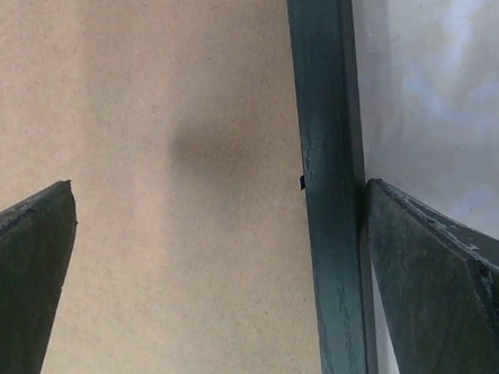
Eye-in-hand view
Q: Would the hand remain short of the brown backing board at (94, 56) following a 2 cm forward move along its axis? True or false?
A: true
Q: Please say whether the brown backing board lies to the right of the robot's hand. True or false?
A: false
